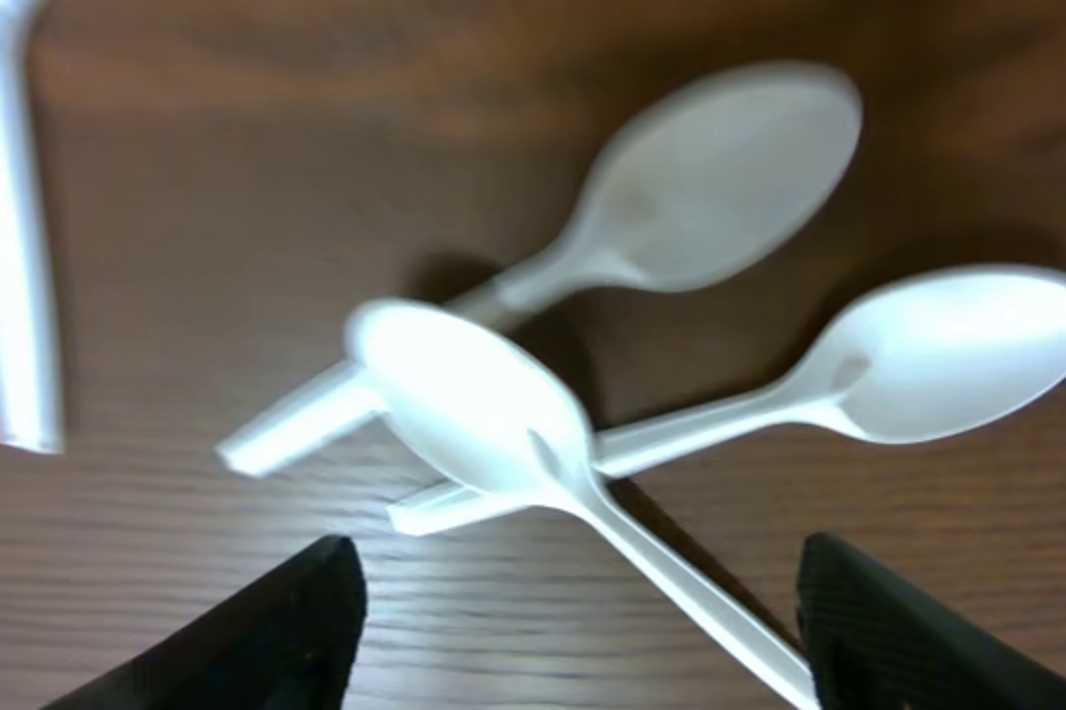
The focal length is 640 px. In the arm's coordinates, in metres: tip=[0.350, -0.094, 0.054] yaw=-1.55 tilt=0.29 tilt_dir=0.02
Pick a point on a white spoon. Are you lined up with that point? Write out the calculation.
White spoon: pixel (484, 413)
Spot straight below the gripper: (569, 456)
Gap right in the picture ~ -0.021 m
Gap up in the picture ~ 0.011 m
Picture right, in the arm's axes = (cos(yaw), sin(yaw)) = (cos(-1.55), sin(-1.55)) = (0.021, -1.000)
Picture up, in the arm's axes = (-sin(yaw), cos(yaw)) = (1.000, 0.021)
Move = gap right * picture right + gap up * picture up = -0.021 * (0.021, -1.000) + 0.011 * (1.000, 0.021) = (0.011, 0.021) m
Target = tip + move = (0.350, -0.094) + (0.011, 0.021) = (0.361, -0.073) m
Distance to move = sqrt(0.011**2 + 0.021**2) = 0.024 m
Lined up (within 0.02 m)? 0.024 >= 0.02, so no
